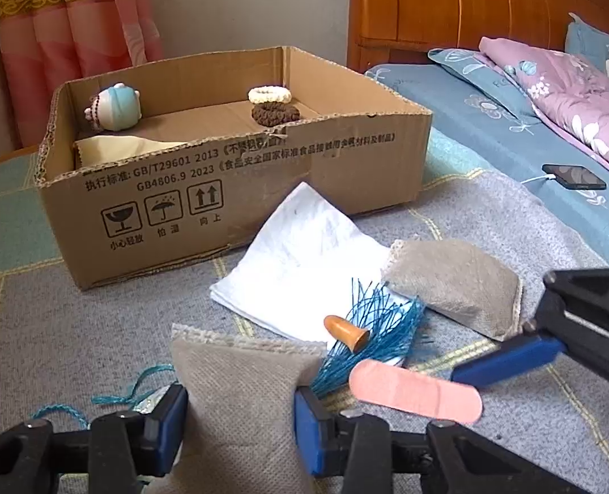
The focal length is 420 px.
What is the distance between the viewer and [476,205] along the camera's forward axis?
12.84 inches

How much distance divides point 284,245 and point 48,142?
16.0 centimetres

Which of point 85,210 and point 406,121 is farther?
point 406,121

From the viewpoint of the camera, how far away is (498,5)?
3.947 feet

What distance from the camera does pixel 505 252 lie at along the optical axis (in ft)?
0.95

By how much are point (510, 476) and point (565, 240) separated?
299mm

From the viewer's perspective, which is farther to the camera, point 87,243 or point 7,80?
point 7,80

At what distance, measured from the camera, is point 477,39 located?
1.23m

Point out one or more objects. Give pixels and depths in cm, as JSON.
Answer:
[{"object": "white folded cloth", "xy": [303, 255], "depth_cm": 25.3}]

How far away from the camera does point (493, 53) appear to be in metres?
1.01

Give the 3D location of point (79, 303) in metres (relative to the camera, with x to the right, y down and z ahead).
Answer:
(-0.130, 0.031, 0.220)

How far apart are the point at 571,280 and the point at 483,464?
130 millimetres

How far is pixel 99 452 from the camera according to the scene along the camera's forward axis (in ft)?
0.24

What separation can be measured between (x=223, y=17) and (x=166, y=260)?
110.4 centimetres

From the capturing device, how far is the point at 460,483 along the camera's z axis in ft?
0.21

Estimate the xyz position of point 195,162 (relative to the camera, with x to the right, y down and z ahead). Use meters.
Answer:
(-0.056, -0.045, 0.214)

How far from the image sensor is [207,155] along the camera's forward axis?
215mm

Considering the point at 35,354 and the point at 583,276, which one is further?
the point at 35,354
